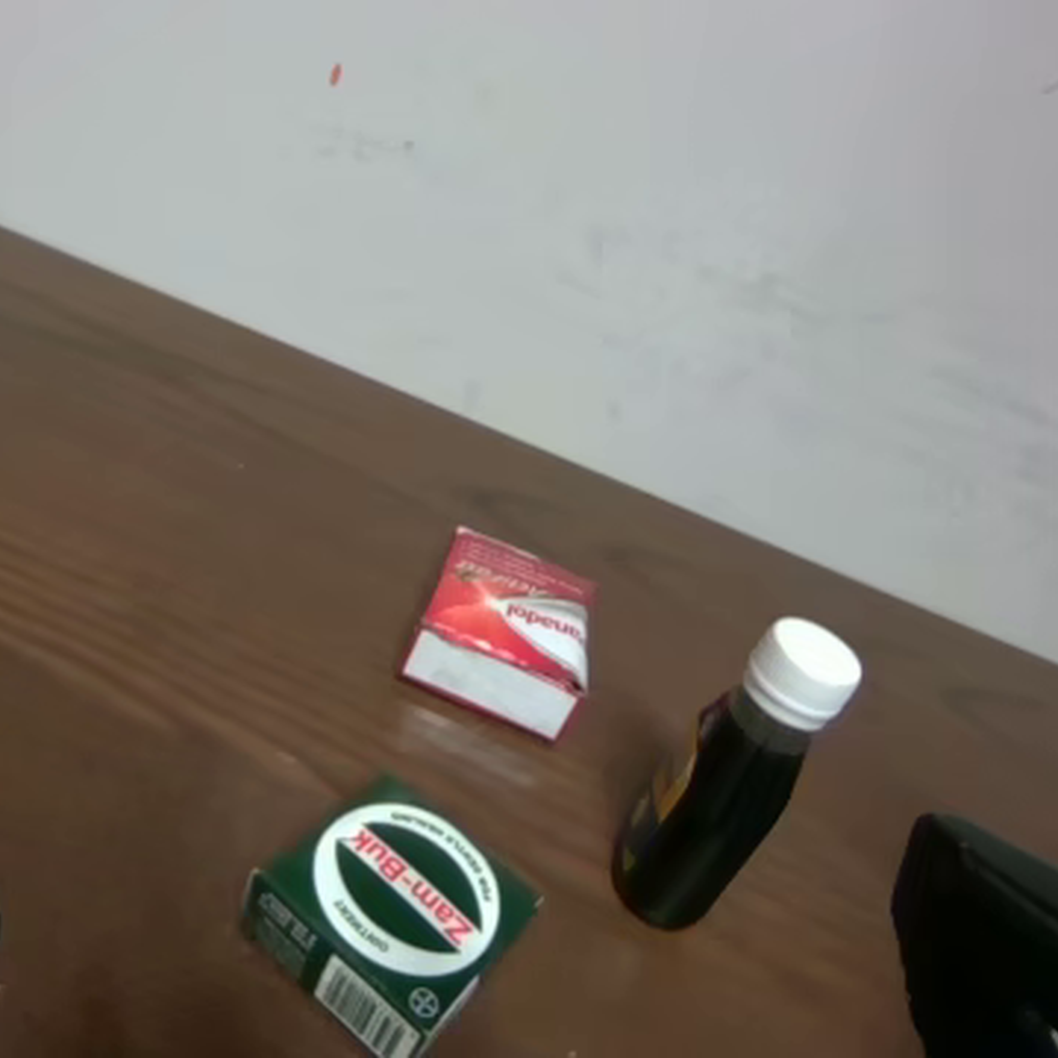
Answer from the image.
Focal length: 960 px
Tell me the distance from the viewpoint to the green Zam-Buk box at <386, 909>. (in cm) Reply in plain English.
The green Zam-Buk box at <386, 909> lies at roughly 25.8 cm from the camera.
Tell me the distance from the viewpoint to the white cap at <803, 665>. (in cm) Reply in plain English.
The white cap at <803, 665> lies at roughly 27.7 cm from the camera.
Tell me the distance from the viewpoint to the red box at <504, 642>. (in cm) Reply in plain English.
The red box at <504, 642> lies at roughly 37.0 cm from the camera.
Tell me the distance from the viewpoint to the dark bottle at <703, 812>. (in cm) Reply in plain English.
The dark bottle at <703, 812> lies at roughly 29.9 cm from the camera.
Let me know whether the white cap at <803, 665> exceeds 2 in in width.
No
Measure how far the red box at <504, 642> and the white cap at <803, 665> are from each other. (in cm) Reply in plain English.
Going straight from the red box at <504, 642> to the white cap at <803, 665> covers 12.2 cm.
